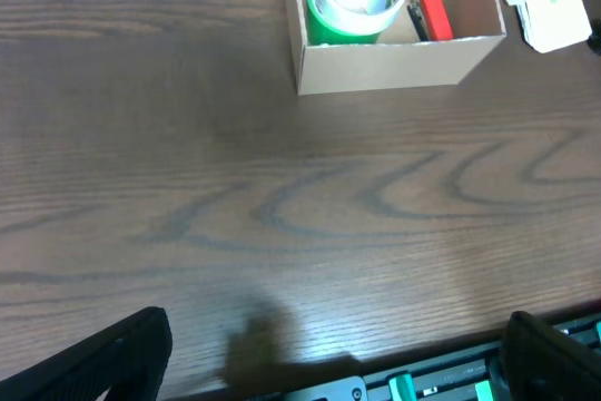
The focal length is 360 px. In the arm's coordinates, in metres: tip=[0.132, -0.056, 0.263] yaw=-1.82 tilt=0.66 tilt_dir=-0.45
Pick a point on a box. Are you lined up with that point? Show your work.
Box: at (337, 67)
Going straight down, the gripper lands at: (291, 283)
Error right in the picture ≈ 0.035 m
Error up in the picture ≈ 0.203 m
Picture right, in the arm's axes = (cos(yaw), sin(yaw)) = (cos(-1.82), sin(-1.82)) = (-0.247, -0.969)
Picture up, in the arm's axes = (-sin(yaw), cos(yaw)) = (0.969, -0.247)
Move = error right * picture right + error up * picture up = 0.035 * (-0.247, -0.969) + 0.203 * (0.969, -0.247) = (0.188, -0.084) m
New position = tip + move = (0.132, -0.056) + (0.188, -0.084) = (0.320, -0.140) m
Distance to move = sqrt(0.188^2 + (-0.084)^2) = 0.206 m
Lined up (within 0.02 m)? 0.206 >= 0.02, so no
